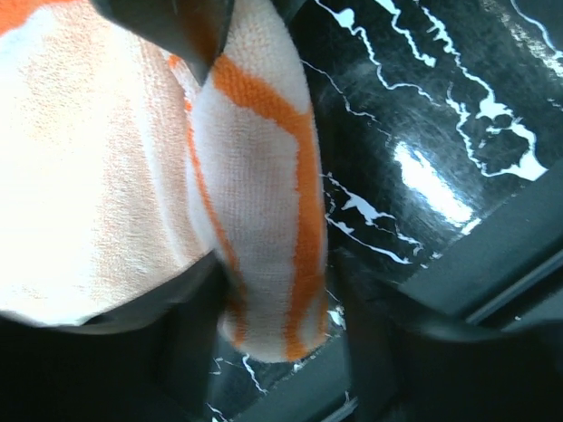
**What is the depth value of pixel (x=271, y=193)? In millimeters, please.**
About 114 millimeters.

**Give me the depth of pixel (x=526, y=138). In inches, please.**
About 6 inches.

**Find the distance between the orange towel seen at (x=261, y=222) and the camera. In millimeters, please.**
About 118 millimeters.

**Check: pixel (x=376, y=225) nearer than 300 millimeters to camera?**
Yes.

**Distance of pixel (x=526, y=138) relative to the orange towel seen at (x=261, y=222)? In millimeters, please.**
About 113 millimeters.

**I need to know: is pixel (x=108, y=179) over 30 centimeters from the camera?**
No.

